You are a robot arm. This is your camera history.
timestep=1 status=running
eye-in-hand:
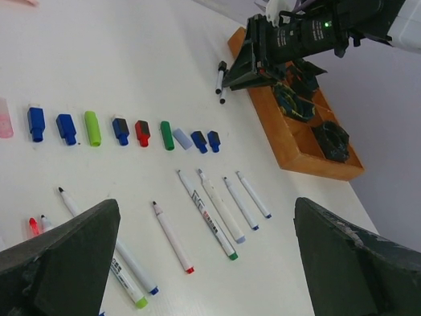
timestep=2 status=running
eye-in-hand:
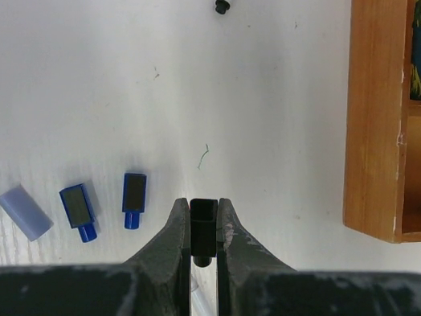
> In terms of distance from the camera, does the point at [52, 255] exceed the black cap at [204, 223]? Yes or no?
Yes
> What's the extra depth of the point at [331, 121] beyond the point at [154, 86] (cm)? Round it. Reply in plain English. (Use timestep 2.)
The depth gap between the point at [154, 86] and the farther point at [331, 121] is 4 centimeters.
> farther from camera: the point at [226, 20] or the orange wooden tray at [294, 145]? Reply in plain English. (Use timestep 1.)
Comparing the orange wooden tray at [294, 145] and the point at [226, 20], the more distant object is the point at [226, 20].
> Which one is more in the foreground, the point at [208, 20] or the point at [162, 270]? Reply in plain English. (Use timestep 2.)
Between the point at [208, 20] and the point at [162, 270], the one more in the foreground is the point at [162, 270].
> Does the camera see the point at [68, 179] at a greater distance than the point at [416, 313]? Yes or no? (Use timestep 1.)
Yes
